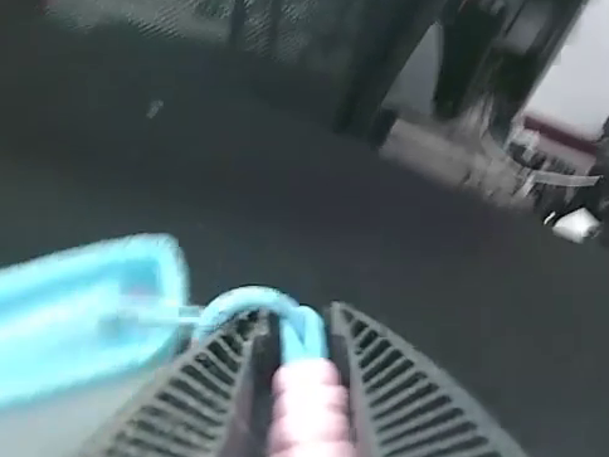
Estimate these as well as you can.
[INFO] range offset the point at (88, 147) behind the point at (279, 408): 29 centimetres
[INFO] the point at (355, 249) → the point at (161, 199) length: 14 centimetres
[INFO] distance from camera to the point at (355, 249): 39 centimetres
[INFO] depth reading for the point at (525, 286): 39 centimetres
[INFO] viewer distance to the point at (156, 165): 41 centimetres
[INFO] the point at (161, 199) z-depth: 39 centimetres
